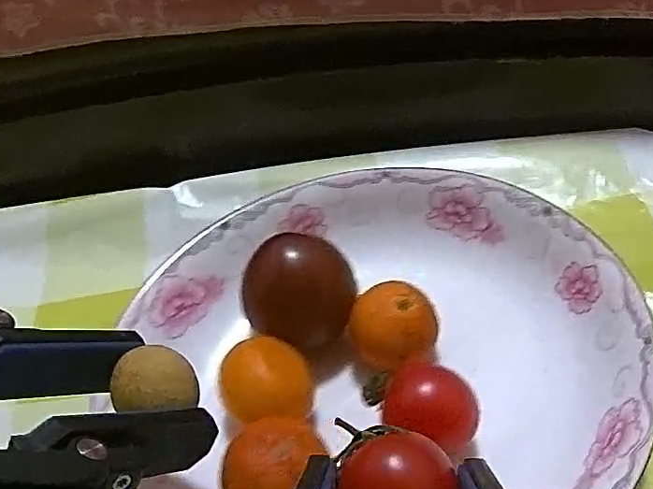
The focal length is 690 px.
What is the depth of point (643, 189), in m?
0.29
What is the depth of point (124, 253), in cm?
30.2
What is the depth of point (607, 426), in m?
0.20
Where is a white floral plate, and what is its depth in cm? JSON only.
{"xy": [544, 320], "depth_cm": 24.2}
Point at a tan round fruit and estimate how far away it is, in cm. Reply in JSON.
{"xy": [150, 380], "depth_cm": 17.5}
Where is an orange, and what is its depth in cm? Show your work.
Location: (394, 324)
Opposite edges: (352, 340), (432, 306)
Apparent size = sqrt((432 - 352)**2 + (340 - 306)**2) = 87 px
Real size ~ 2.9 cm
Distance from the camera = focal length * real size / apparent size = 690 * 2.9 / 87 = 23.0 cm
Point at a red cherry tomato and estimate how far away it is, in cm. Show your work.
Location: (430, 400)
Opposite edges: (389, 383), (477, 426)
Apparent size = sqrt((477 - 389)**2 + (426 - 383)**2) = 98 px
Real size ~ 2.9 cm
Distance from the camera = focal length * real size / apparent size = 690 * 2.9 / 98 = 20.4 cm
